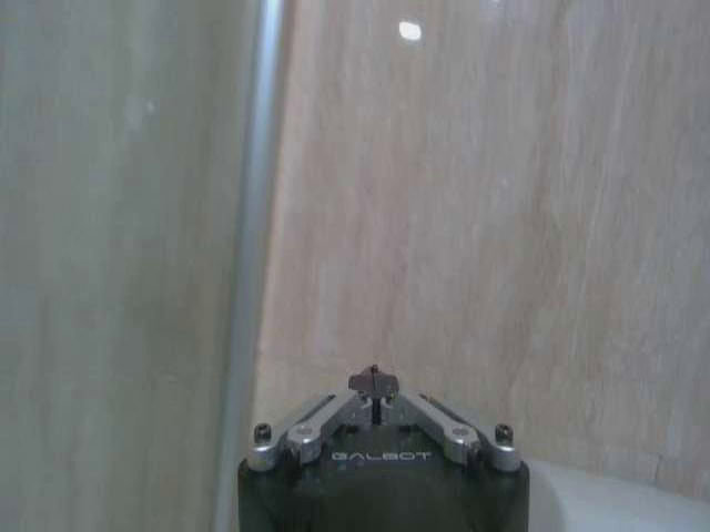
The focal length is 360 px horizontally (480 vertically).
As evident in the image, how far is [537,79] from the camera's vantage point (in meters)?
0.470

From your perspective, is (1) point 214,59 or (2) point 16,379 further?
(2) point 16,379

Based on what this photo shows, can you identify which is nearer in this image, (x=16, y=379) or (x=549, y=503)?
(x=549, y=503)

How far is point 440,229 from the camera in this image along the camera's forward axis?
1.624 ft

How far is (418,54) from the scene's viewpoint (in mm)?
484

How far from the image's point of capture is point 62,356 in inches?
21.20

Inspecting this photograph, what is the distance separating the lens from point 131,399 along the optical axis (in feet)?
1.717

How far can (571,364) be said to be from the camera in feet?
1.612

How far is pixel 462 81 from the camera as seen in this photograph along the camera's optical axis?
1.573ft

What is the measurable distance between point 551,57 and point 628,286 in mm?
251

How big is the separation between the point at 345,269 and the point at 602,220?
1.146 ft

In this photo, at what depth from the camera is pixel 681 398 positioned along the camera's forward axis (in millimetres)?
482

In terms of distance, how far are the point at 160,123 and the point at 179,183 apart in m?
0.070

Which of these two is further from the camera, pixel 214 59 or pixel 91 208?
pixel 91 208

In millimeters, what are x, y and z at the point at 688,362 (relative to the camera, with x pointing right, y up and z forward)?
(442, -93, 479)

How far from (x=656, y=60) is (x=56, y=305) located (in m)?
0.872

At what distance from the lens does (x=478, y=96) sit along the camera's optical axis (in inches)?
18.84

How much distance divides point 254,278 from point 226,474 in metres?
0.215

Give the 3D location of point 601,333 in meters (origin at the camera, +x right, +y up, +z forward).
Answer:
(0.331, -0.064, 0.485)

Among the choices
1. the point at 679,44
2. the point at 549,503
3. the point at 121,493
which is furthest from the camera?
the point at 121,493

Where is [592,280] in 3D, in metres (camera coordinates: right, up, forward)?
(0.316, -0.011, 0.482)

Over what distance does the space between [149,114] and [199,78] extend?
87 mm

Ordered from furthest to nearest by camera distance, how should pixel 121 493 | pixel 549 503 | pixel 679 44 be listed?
pixel 121 493 → pixel 679 44 → pixel 549 503
